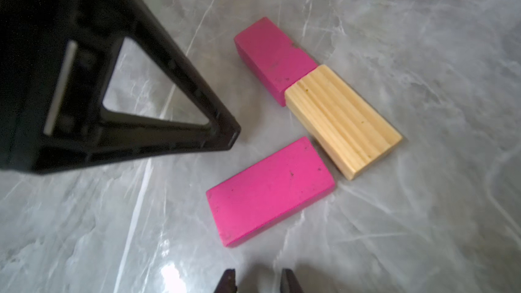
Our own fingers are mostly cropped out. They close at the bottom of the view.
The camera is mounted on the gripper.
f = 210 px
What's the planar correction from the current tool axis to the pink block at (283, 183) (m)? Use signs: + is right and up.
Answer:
[0.012, 0.034]
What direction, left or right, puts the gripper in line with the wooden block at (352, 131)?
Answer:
right
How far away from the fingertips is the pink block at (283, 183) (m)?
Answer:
0.043
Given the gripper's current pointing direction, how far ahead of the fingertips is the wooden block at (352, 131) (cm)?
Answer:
3.8
